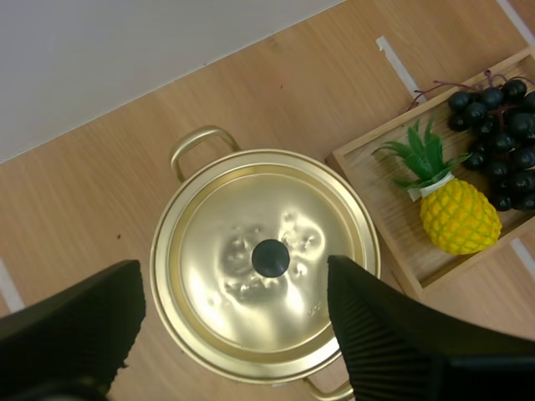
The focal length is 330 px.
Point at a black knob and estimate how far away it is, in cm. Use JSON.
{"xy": [271, 258], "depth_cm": 21.8}
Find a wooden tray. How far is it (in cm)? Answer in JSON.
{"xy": [381, 180], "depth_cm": 33.0}
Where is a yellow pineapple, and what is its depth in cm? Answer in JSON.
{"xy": [456, 214], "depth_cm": 27.4}
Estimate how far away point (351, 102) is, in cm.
35.1
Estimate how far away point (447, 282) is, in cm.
30.6
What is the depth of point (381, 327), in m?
0.074
